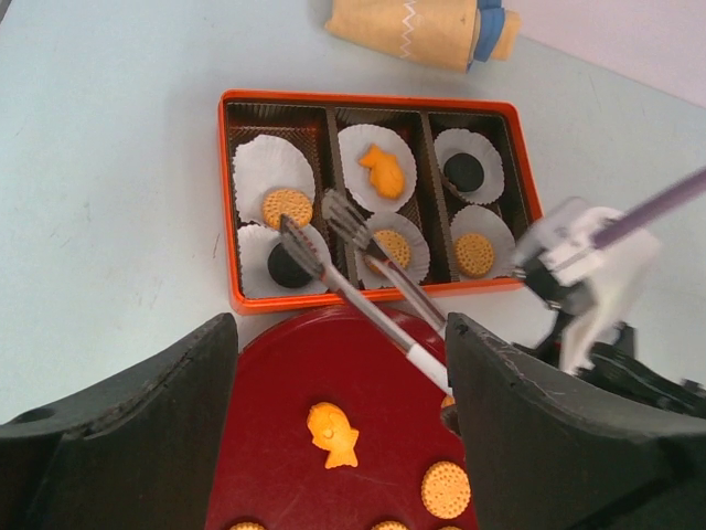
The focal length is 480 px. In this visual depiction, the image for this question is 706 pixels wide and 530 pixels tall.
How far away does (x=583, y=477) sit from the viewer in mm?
64

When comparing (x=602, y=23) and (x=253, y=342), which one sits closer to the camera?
(x=253, y=342)

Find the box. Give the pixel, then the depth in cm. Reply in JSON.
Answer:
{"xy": [374, 99], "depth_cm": 47.9}

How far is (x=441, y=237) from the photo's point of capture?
47.5 centimetres

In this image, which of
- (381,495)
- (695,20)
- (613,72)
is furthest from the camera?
(613,72)

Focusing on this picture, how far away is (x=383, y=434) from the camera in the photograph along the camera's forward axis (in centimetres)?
44.0

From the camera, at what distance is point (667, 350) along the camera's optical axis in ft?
1.87

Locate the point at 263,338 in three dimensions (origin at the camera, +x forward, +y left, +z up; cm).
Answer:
(42.1, 8.0, -6.5)

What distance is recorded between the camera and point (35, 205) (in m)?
0.41

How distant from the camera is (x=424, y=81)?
0.56 metres

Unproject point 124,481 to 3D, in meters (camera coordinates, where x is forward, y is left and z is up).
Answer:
(0.072, 0.035, -0.033)

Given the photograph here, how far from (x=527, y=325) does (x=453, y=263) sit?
12.9 cm

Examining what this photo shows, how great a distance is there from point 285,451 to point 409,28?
450 mm

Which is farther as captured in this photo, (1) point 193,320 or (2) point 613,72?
(2) point 613,72

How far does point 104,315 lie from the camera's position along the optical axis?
0.40m

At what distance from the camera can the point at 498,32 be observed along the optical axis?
52.9 centimetres

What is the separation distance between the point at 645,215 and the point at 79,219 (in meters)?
0.42

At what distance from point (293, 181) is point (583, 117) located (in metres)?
0.41
